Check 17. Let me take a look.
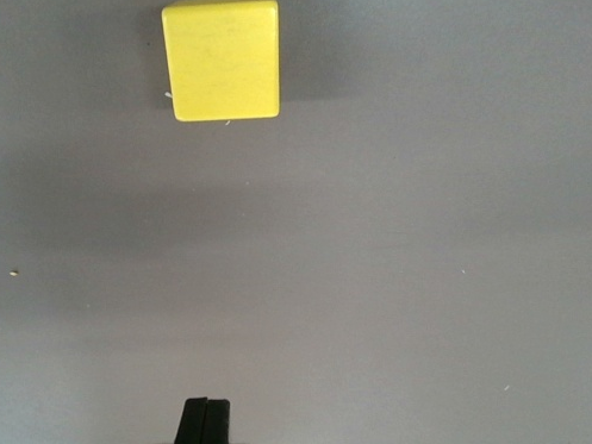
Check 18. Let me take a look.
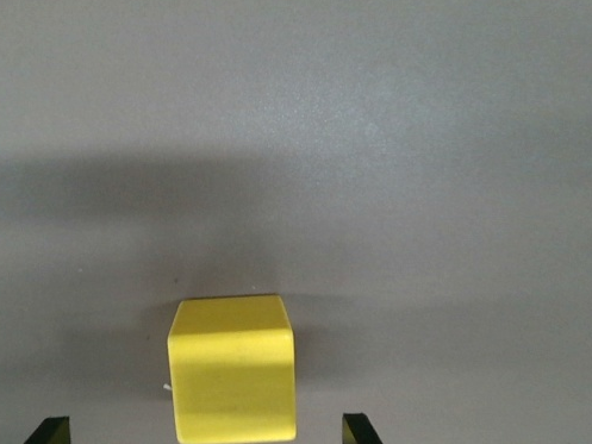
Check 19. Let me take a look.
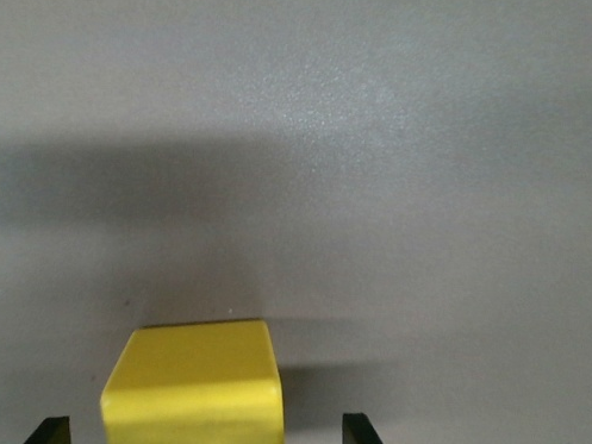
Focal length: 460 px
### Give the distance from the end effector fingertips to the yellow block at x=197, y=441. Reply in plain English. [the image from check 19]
I estimate 0.037 m.

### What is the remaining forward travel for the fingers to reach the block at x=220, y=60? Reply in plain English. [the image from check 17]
The block at x=220, y=60 is 0.055 m ahead.

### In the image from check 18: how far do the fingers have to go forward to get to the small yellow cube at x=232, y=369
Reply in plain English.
I'd say 0.021 m.

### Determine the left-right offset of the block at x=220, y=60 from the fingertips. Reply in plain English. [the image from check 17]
0.004 m to the right.

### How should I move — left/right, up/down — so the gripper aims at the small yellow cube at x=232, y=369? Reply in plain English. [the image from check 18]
You'd go 0.009 m to the right and 0.012 m up.

